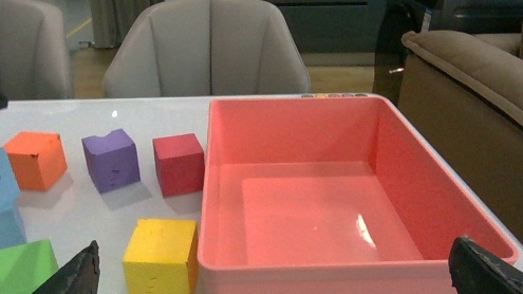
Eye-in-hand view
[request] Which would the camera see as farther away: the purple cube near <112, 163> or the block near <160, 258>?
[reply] the purple cube
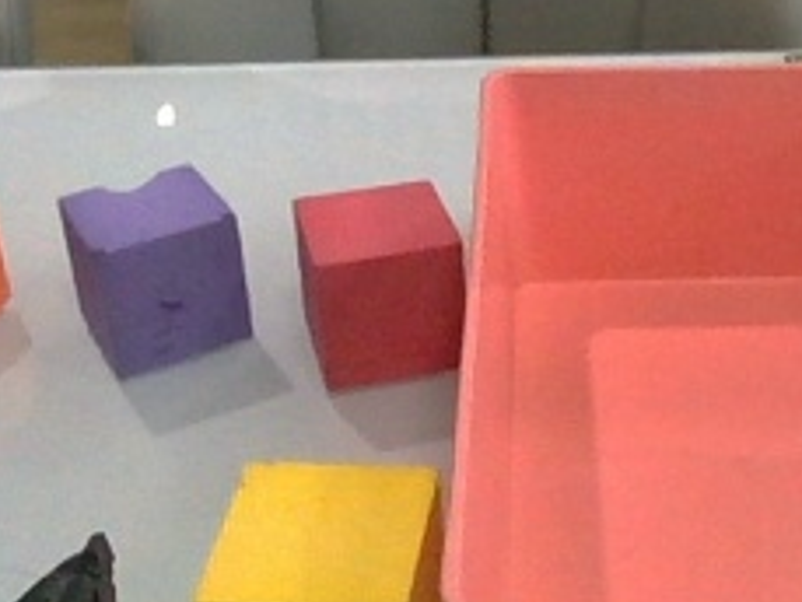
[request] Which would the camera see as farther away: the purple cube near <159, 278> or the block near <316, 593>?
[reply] the purple cube
